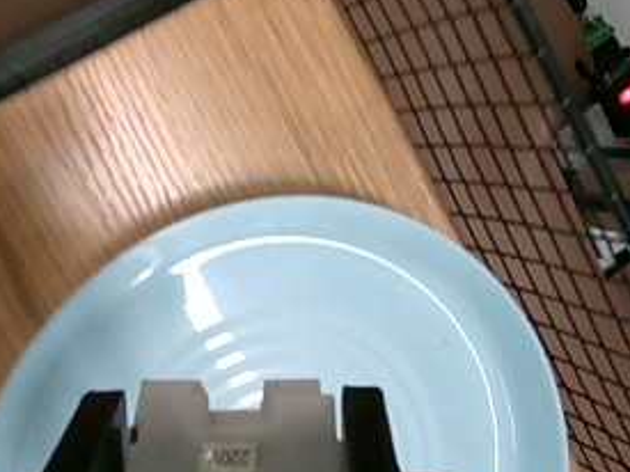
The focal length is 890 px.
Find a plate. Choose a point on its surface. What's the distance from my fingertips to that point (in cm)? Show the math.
Where the fingertips would meet: pixel (233, 439), depth ≈ 16.4 cm
Plate: pixel (331, 289), depth ≈ 28.1 cm
Forward = object depth − fingertip depth = 28.1 − 16.4 = 11.7 cm
Right of the fingertips ≈ 2.4 cm
Down from the fingertips ≈ -0.3 cm
Total distance = √(forward² + right² + down²) = √(11.7² + 2.4² + (-0.3)²) = 11.9 cm
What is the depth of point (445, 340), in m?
0.292
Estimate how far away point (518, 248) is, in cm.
49.3
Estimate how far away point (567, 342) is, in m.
0.500
